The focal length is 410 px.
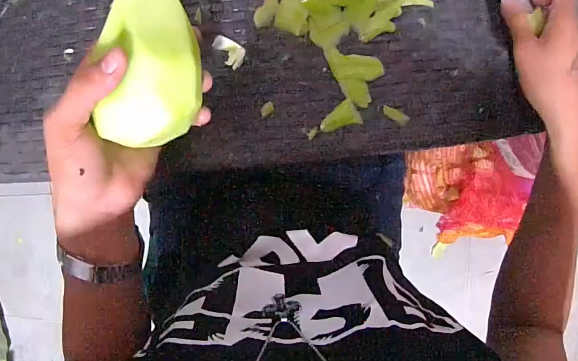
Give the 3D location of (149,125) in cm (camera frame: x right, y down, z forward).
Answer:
(-8.3, -3.2, 23.2)

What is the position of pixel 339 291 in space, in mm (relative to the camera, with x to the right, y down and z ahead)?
(45, 95, 341)

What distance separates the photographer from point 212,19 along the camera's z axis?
334mm

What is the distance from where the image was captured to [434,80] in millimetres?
362

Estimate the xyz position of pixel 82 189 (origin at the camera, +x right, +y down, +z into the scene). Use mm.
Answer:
(-132, 9, 239)

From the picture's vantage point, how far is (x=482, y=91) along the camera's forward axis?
1.211ft

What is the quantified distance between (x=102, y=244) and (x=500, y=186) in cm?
73.2

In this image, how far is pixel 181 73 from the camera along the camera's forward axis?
0.737 feet

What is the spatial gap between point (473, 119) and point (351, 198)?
14.7cm

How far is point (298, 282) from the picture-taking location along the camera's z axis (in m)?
0.368

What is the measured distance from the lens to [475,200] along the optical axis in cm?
74.8

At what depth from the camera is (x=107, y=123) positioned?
0.742 feet

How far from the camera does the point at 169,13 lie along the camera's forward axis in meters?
0.219

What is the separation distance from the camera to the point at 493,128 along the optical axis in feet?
1.245
